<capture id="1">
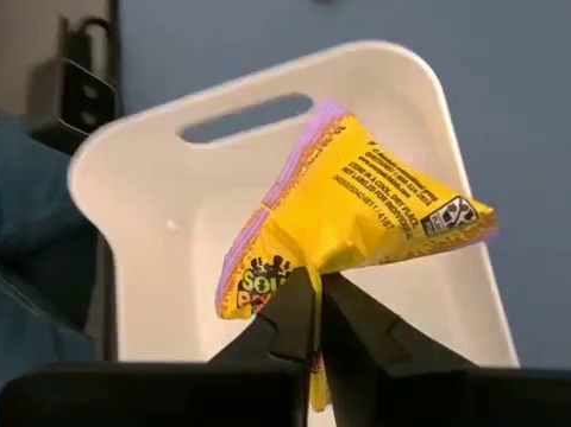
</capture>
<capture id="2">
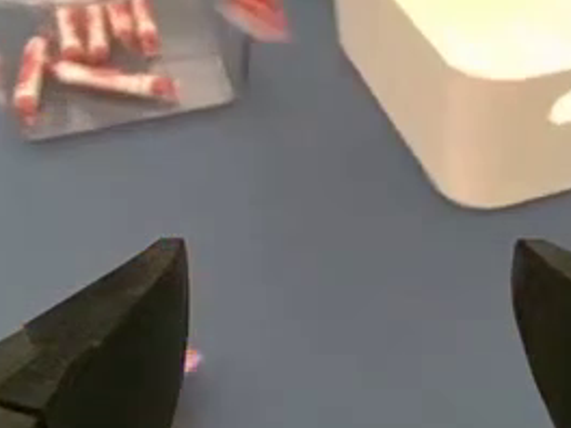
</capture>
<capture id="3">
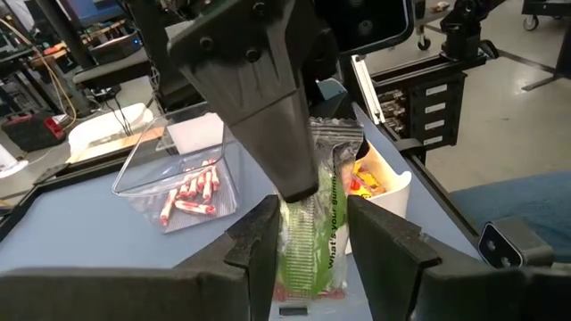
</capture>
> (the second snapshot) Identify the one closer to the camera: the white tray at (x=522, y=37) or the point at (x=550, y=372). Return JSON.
{"value": "point at (x=550, y=372)"}
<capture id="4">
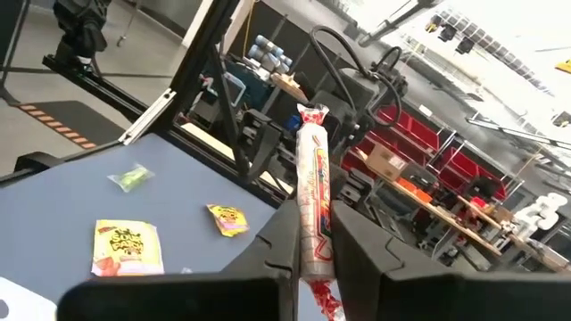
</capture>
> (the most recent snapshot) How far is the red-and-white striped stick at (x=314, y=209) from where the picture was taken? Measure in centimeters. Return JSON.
{"value_cm": 9.9}
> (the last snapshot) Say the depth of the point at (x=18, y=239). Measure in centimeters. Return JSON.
{"value_cm": 28.1}
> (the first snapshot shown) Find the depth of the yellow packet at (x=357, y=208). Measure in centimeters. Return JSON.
{"value_cm": 10.0}
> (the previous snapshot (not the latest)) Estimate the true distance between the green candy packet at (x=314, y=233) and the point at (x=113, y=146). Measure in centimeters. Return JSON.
{"value_cm": 78.6}
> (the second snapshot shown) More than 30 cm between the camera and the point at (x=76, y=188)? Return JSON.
{"value": true}
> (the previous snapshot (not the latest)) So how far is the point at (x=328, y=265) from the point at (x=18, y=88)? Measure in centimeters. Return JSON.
{"value_cm": 493.3}
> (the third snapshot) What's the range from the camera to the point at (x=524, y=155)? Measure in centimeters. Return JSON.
{"value_cm": 146.6}
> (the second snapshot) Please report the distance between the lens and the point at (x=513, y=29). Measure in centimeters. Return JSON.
{"value_cm": 42.8}
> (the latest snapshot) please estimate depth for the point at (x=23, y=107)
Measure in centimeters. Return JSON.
{"value_cm": 180.8}
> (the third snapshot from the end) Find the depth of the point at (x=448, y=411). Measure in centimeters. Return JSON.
{"value_cm": 26.3}
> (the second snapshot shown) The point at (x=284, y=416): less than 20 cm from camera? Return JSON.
{"value": false}
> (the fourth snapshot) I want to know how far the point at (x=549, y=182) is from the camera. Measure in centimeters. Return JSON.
{"value_cm": 444.6}
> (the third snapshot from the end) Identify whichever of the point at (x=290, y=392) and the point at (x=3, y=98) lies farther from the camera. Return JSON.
{"value": "point at (x=3, y=98)"}
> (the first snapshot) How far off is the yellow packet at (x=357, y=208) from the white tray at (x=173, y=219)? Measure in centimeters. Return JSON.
{"value_cm": 12.7}
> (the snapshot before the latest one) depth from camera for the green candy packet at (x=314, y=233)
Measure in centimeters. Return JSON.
{"value_cm": 9.7}
